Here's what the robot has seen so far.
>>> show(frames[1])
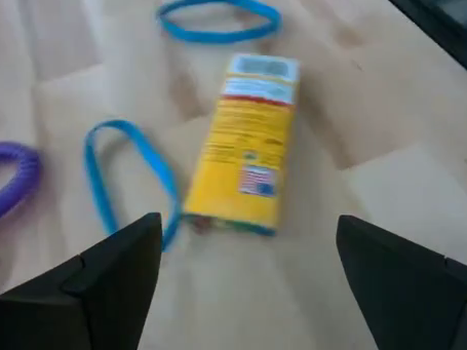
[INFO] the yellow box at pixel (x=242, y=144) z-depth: 14.5 centimeters.
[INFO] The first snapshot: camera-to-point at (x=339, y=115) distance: 16.9 centimeters.
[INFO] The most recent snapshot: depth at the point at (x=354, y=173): 15.2 centimeters.
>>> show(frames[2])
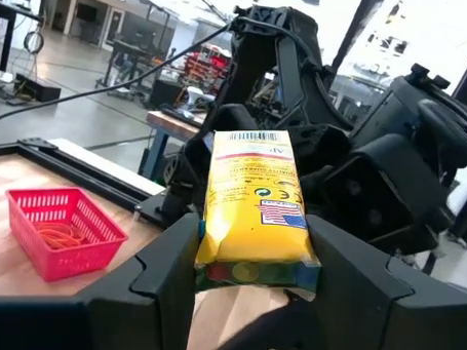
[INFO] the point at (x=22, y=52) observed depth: 391.4 centimeters.
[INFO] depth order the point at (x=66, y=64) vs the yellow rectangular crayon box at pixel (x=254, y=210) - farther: The point at (x=66, y=64).
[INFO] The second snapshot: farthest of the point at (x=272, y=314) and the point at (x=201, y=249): The point at (x=272, y=314).
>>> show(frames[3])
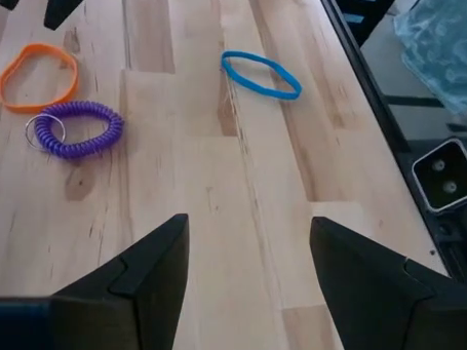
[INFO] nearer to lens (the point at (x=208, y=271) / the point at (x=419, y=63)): The point at (x=208, y=271).
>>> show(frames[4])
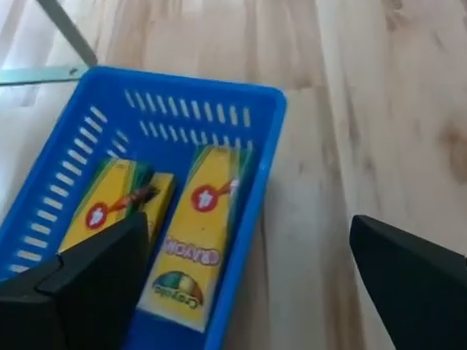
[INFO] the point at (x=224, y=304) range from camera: 12.3 centimeters.
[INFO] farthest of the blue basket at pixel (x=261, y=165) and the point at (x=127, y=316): The blue basket at pixel (x=261, y=165).
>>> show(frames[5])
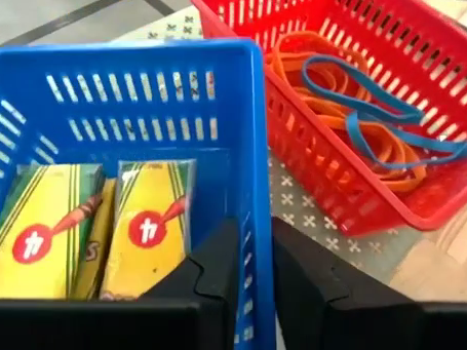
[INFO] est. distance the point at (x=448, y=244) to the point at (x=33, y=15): 210.3 centimeters.
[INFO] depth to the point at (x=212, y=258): 7.4 centimeters.
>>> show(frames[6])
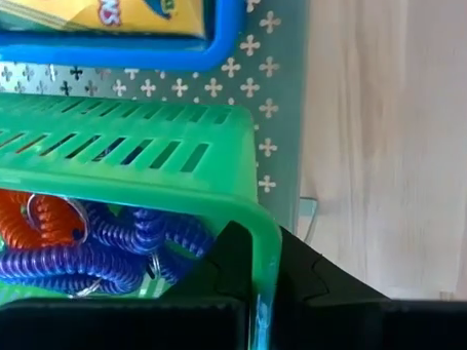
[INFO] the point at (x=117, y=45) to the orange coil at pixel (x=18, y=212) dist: 8.2 centimeters.
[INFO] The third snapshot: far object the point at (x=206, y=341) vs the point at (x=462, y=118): The point at (x=462, y=118).
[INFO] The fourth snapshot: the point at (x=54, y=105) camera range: 25.4 centimeters.
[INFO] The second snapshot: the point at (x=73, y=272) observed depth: 42.2 centimeters.
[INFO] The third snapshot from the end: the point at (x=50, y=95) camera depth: 26.0 centimeters.
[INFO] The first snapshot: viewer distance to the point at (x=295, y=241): 13.6 centimeters.
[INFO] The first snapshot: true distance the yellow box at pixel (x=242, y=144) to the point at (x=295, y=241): 4.7 centimeters.
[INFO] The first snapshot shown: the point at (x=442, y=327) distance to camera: 6.5 centimeters.
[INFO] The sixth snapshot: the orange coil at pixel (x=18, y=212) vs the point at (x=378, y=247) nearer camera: The orange coil at pixel (x=18, y=212).
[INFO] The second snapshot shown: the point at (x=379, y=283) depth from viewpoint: 6.6 centimeters.
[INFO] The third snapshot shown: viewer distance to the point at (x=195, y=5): 33.1 centimeters.
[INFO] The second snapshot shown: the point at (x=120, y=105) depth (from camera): 472.2 centimeters.
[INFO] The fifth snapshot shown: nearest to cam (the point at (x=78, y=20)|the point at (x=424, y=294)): The point at (x=424, y=294).
